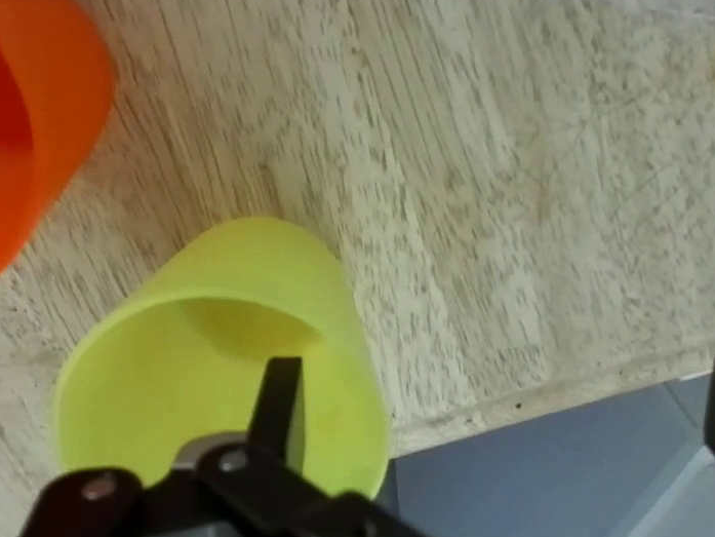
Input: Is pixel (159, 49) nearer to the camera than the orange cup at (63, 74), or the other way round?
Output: The orange cup at (63, 74) is closer.
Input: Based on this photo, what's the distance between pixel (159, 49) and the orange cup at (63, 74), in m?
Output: It comes to 0.059 m.
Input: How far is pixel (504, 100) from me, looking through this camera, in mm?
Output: About 224 mm from the camera.
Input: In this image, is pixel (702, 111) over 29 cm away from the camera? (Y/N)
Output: N.
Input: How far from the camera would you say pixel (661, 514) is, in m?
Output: The depth is 0.375 m.
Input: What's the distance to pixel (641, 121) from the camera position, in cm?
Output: It's 22.6 cm away.
